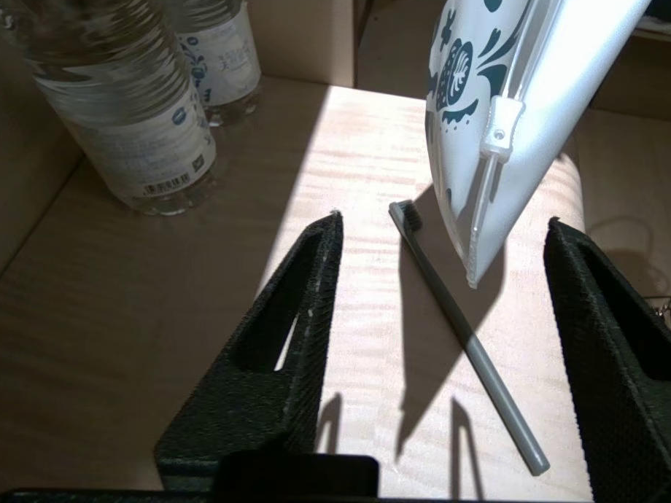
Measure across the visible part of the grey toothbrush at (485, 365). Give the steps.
Physical span ≈ 17.6 cm
Edges: (398, 202), (542, 472)
Span in the image = √((542 - 398)² + (472 - 202)²) = 306 px
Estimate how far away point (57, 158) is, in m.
0.29
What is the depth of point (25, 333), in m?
0.25
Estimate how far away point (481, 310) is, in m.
0.28
